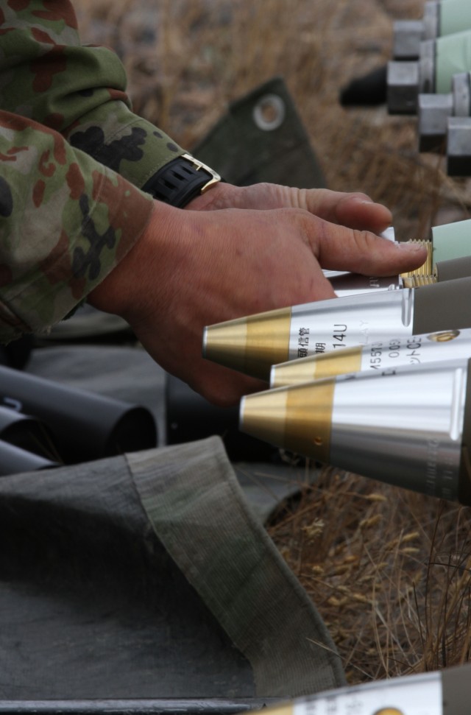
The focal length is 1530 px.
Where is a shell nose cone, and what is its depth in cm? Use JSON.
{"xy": [292, 417], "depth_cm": 66.8}
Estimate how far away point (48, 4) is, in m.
0.97
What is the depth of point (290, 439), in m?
0.67
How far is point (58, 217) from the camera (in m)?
0.81
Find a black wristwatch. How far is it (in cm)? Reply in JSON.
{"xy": [181, 181], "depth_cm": 96.8}
